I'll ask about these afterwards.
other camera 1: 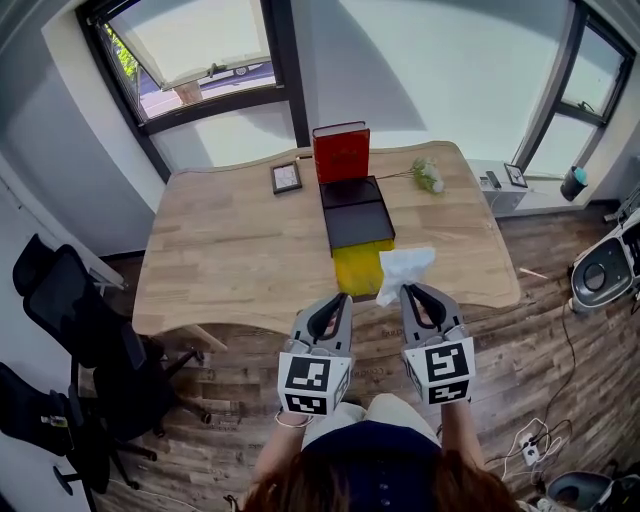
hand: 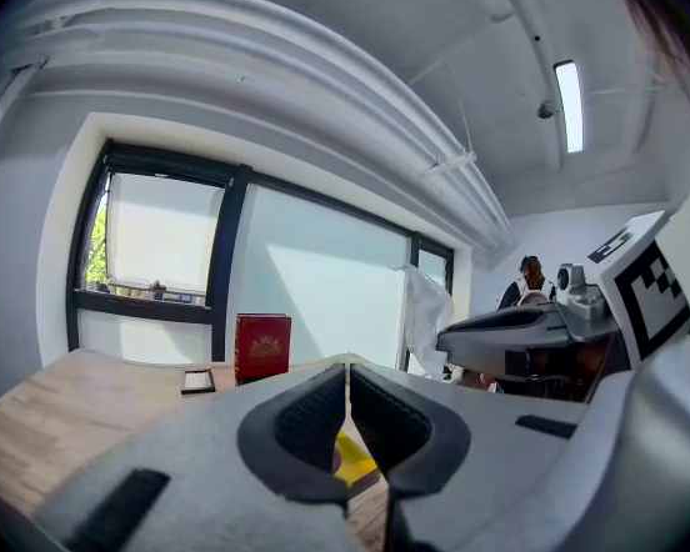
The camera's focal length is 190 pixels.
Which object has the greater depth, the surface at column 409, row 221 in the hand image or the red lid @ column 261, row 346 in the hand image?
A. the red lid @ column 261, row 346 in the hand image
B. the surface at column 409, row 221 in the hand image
B

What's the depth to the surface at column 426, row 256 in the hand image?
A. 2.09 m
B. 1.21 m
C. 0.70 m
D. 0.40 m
A

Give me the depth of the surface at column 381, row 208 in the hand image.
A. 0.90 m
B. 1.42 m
B

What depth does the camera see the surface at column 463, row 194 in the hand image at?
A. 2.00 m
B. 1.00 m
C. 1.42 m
C

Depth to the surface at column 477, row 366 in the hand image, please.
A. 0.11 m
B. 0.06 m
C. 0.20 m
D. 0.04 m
A

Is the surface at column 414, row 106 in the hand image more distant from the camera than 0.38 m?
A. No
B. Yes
B

